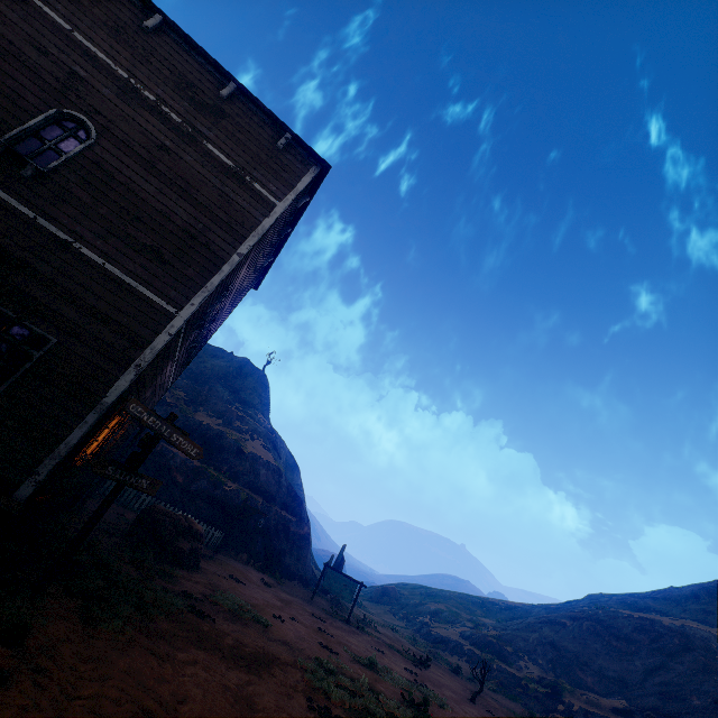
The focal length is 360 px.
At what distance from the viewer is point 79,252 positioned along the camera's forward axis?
6.88m

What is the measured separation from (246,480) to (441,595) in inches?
1685

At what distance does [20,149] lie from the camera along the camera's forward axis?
703 cm

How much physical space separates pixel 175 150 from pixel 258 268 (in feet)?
19.0

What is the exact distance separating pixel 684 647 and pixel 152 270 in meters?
41.8

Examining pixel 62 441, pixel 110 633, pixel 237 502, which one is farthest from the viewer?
pixel 237 502

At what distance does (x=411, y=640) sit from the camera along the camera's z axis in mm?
30969

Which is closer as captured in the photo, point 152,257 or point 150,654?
point 150,654

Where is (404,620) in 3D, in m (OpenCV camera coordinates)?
(5.19, 29.92, 41.00)

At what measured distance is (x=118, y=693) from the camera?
14.3 feet

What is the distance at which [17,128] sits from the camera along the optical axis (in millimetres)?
6859

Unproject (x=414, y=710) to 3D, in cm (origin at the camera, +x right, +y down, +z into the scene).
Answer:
(157, 993, 1014)

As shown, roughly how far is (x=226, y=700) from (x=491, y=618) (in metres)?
54.0

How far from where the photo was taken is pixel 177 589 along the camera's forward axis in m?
9.67

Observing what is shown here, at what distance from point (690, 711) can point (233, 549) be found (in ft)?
95.0

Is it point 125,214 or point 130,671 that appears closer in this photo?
point 130,671

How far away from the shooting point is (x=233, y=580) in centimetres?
1516

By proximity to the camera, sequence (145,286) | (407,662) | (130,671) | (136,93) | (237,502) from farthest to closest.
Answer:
(237,502), (407,662), (136,93), (145,286), (130,671)

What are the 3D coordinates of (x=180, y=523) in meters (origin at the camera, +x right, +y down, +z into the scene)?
(-6.62, 6.08, 13.27)

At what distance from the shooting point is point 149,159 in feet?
26.3

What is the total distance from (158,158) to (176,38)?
148 inches

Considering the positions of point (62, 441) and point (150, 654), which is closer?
point (150, 654)

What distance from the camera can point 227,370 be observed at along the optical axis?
50656mm
